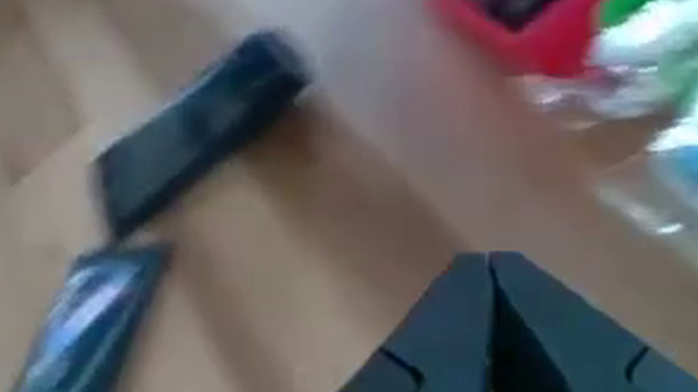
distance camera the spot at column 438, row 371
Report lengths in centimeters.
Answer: About 7 cm.
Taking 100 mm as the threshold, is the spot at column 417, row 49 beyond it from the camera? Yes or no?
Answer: Yes
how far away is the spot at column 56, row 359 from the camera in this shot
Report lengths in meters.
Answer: Depth: 0.28 m.
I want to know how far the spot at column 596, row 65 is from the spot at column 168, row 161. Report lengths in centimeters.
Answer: About 18 cm apart.
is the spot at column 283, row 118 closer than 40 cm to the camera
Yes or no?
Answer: Yes
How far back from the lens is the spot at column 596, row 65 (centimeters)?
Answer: Looks like 18 cm.
